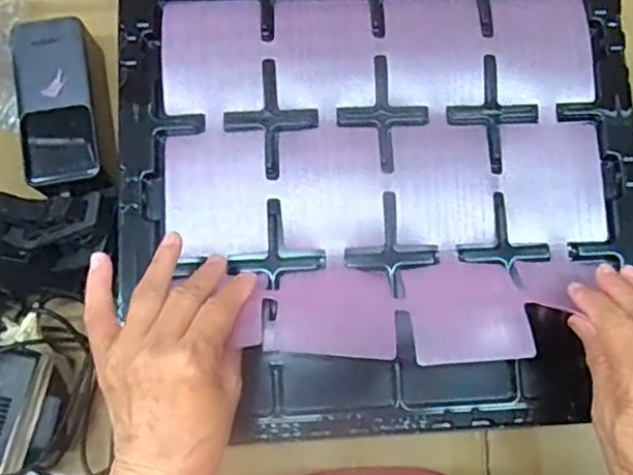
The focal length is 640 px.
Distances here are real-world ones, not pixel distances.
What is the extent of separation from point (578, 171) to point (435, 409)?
0.20 metres

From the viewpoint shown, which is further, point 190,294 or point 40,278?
point 40,278

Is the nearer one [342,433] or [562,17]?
[342,433]

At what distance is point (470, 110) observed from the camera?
1.521 feet

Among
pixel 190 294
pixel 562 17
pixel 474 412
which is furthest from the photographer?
pixel 562 17

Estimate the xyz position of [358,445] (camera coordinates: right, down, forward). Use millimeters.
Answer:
(32, 156, 477)

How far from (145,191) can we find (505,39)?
0.28 metres

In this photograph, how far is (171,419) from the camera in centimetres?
33.7

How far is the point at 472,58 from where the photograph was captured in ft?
1.53

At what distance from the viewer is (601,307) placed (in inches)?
14.15

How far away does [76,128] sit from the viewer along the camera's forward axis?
482 mm

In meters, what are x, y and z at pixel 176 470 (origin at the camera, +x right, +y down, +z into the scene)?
(-0.073, 0.122, 0.339)

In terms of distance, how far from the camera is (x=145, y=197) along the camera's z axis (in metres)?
0.46

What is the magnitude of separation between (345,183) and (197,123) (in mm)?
116

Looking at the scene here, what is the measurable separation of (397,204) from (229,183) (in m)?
0.12

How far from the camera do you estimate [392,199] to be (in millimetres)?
447

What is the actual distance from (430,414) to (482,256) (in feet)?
0.37

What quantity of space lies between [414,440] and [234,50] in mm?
318

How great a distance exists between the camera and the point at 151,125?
464 mm

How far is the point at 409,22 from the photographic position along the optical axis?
470 millimetres

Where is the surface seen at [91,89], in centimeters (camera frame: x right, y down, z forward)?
(-16.7, -11.0, 48.9)

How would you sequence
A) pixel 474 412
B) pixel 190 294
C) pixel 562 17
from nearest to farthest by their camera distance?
1. pixel 190 294
2. pixel 474 412
3. pixel 562 17

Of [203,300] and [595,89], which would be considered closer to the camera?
[203,300]
